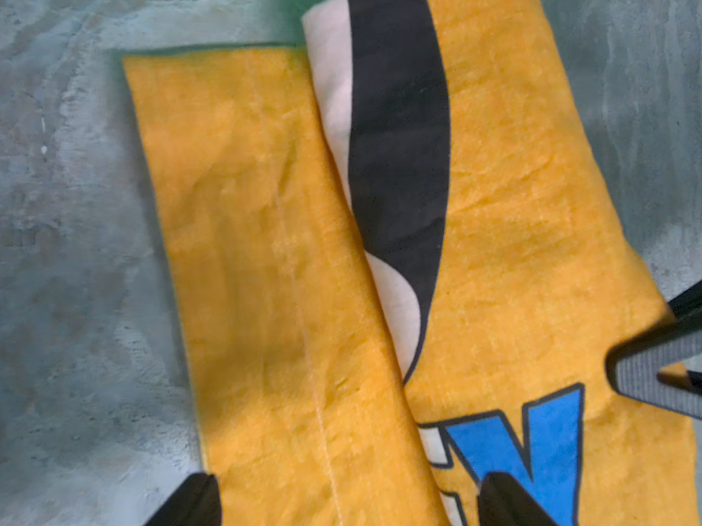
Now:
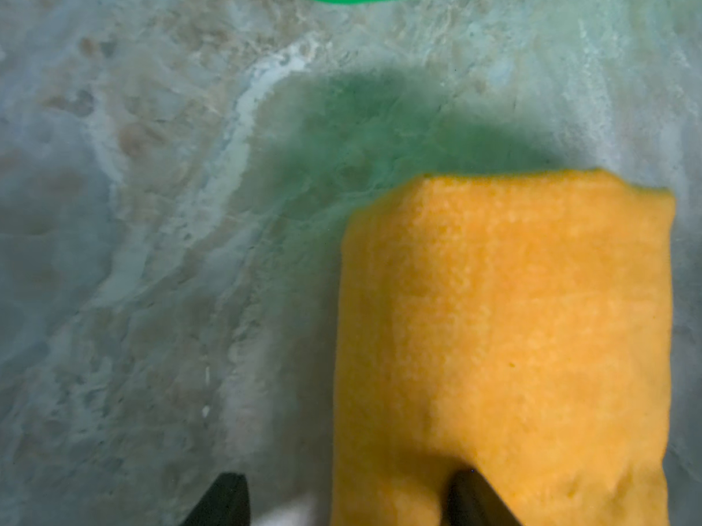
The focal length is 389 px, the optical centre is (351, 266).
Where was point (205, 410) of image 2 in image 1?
[44, 148]
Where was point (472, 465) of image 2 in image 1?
moved
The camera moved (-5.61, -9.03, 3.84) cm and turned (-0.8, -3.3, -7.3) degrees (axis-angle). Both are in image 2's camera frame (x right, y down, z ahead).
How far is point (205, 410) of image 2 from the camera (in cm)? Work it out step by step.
Match in image 1: (44, 148)
Lens distortion: small, but non-square pixels can throw off triangulation
Depth ~ 10.4 cm
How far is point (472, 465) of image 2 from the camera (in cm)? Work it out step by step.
Match in image 1: it moved, so can't triangulate
Depth ~ 8.9 cm
